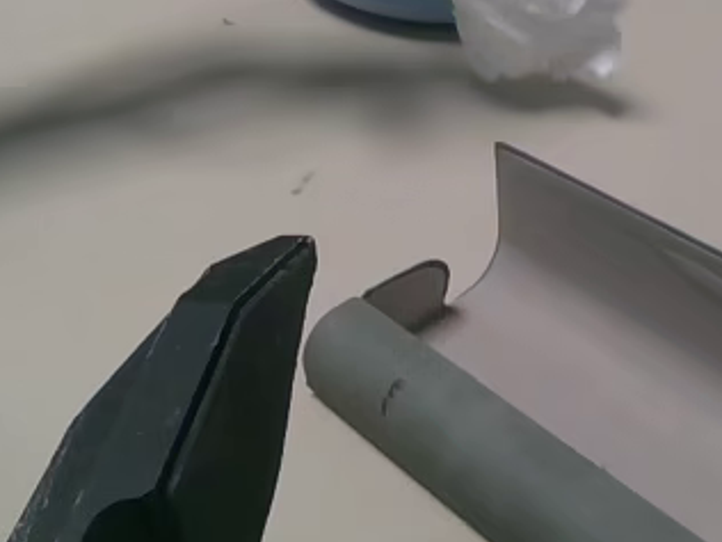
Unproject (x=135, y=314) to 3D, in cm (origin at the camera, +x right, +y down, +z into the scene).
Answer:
(-7.1, 1.3, 30.0)

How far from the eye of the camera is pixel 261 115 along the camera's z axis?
403mm

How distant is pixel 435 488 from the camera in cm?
23.6

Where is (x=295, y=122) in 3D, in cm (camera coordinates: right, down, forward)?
(-2.8, -6.6, 39.7)

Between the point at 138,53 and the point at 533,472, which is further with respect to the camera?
the point at 138,53

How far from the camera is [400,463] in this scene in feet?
0.805

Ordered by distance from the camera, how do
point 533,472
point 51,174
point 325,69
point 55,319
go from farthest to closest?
1. point 325,69
2. point 51,174
3. point 55,319
4. point 533,472

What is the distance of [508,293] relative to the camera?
0.300 meters

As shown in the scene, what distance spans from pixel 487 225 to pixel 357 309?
0.307ft

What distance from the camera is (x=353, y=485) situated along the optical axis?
0.801ft

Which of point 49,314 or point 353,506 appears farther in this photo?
point 49,314

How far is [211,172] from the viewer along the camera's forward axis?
1.202 feet

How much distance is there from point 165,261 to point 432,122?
0.458 feet

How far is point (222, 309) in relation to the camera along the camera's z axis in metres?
0.105

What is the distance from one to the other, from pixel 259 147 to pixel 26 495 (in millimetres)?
179

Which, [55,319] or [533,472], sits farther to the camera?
[55,319]

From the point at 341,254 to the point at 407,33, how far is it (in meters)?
0.195

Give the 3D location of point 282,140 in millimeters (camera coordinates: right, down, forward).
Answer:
(-33, -56, 386)

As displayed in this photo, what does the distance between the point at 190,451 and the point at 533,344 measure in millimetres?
209

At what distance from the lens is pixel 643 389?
0.268 metres

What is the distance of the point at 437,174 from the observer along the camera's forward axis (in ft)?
1.192

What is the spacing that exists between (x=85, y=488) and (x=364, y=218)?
262 mm

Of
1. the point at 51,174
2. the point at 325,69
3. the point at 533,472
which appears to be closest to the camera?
the point at 533,472
